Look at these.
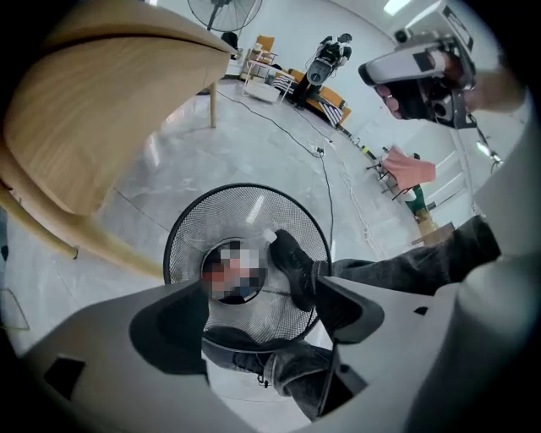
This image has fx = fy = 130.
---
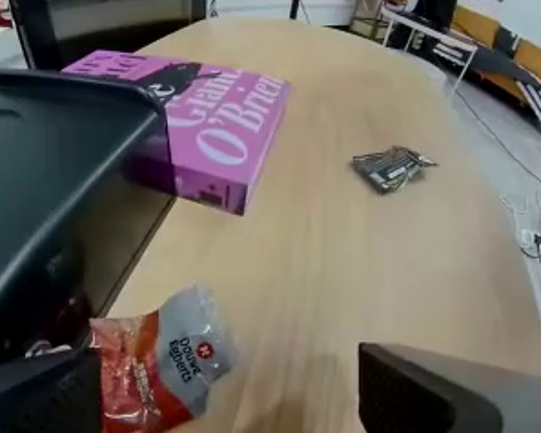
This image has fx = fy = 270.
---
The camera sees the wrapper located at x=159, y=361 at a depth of 10.6 centimetres.
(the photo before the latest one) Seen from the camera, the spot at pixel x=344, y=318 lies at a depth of 5.0 centimetres.
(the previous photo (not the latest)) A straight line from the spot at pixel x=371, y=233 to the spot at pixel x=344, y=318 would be 109.9 centimetres long.
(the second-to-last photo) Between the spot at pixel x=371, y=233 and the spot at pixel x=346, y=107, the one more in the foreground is the spot at pixel x=371, y=233.
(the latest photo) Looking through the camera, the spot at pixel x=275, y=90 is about 24.3 centimetres away.
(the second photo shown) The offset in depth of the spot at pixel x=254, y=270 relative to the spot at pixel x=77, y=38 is -17.9 centimetres.
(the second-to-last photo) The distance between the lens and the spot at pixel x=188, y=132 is 57.4 centimetres.
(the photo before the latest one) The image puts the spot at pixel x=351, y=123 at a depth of 236.3 centimetres.
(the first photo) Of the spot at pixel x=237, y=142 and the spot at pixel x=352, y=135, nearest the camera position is the spot at pixel x=237, y=142.
